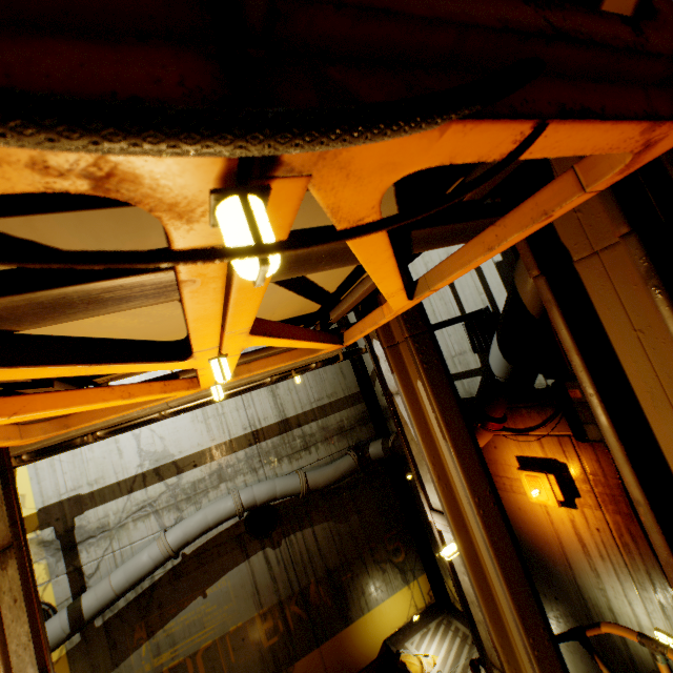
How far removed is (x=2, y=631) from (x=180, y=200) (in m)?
3.28

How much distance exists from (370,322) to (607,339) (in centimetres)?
138

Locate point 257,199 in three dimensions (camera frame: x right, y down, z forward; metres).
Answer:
(-0.12, -0.21, 0.51)

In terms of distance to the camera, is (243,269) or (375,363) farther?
(375,363)

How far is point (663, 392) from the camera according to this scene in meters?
1.60

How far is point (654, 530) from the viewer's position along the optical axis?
5.37 ft

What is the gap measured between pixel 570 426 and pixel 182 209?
5.37m

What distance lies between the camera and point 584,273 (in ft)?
5.82

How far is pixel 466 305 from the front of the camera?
19.8 ft

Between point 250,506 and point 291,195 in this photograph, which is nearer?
point 291,195

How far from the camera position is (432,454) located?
3285 mm

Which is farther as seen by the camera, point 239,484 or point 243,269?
point 239,484

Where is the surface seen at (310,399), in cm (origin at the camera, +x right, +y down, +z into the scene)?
(-75, 181, 976)

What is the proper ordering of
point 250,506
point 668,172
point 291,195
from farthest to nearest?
point 250,506
point 668,172
point 291,195

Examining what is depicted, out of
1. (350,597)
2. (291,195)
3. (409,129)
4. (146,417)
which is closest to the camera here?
(409,129)

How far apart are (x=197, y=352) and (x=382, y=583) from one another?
10382 mm

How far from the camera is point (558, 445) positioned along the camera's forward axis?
5109mm

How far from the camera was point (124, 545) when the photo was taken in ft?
24.6

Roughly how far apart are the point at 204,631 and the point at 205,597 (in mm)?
655

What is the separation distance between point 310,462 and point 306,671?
4.70 meters

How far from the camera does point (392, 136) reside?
45 cm

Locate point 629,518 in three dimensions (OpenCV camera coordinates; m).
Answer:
(3.89, 2.43, 4.47)

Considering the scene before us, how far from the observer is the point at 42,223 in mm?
913
